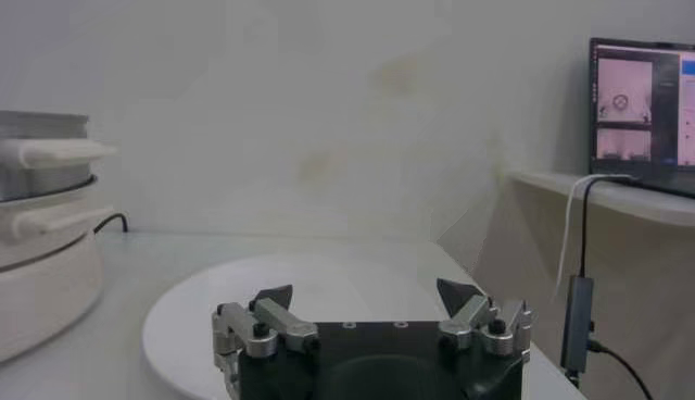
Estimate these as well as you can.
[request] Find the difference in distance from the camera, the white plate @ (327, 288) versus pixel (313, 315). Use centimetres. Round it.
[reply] approx. 7cm
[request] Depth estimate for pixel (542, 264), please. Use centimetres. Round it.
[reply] approx. 78cm
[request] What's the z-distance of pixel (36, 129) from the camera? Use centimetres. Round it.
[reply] approx. 31cm
